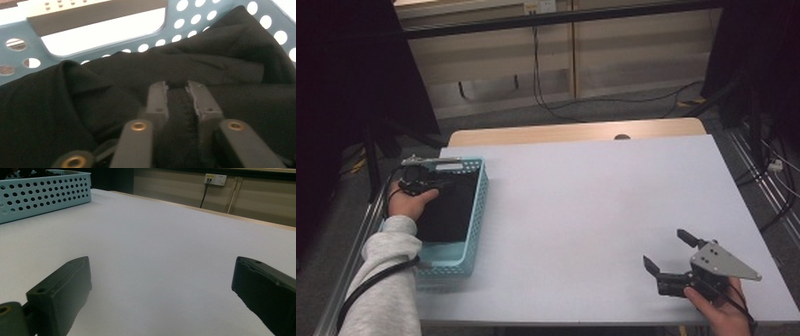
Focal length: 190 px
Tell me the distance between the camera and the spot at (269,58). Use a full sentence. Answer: Along the camera's viewing axis, the spot at (269,58) is 10.1 centimeters out.
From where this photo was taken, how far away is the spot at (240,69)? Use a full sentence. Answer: The spot at (240,69) lies at roughly 10.6 centimeters from the camera.
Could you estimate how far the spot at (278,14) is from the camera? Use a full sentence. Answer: The estimated depth of the spot at (278,14) from the camera is 11.2 centimeters.
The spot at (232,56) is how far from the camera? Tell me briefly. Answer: The scene depth at the spot at (232,56) is 11.3 centimeters.
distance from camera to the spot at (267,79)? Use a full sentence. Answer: Relative to the camera, the spot at (267,79) sits at a depth of 10.4 centimeters.
